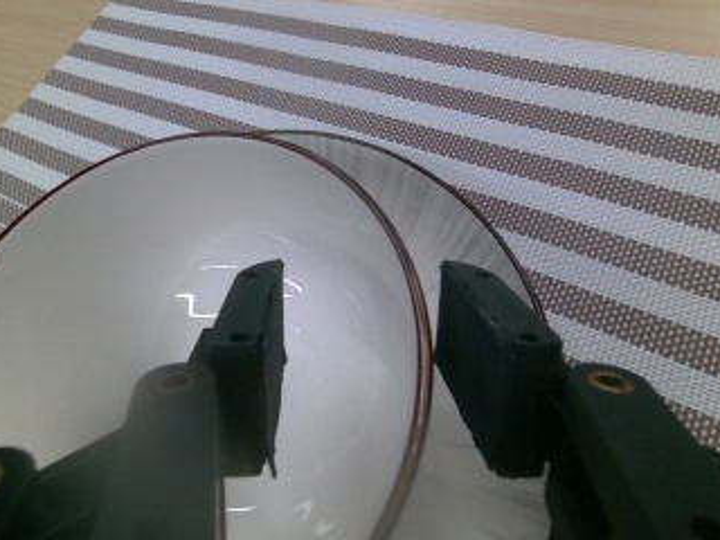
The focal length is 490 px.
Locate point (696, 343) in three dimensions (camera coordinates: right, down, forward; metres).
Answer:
(0.097, 0.021, 0.149)

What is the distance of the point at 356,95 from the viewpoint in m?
0.215

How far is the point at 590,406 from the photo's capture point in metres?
0.066

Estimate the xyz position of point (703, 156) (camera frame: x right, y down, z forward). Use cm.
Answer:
(11.5, -3.8, 17.4)

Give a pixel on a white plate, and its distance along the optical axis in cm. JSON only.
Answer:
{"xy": [471, 237], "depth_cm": 13.4}

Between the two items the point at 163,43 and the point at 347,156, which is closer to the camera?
the point at 347,156

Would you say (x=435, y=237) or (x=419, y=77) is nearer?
(x=435, y=237)

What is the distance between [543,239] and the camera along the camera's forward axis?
17.1 cm

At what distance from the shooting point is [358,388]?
0.502 ft

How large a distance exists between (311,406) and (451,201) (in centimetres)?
7.7

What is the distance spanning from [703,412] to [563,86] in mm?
125

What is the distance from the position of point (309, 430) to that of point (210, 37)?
8.31 inches

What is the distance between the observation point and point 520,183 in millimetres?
182

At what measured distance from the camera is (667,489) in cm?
5.3

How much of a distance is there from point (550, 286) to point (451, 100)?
0.292 ft

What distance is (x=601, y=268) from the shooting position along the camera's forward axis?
0.536 feet

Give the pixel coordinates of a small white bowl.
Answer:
(122,338)

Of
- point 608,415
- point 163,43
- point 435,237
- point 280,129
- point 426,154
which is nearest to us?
point 608,415

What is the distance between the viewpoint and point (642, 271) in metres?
0.161
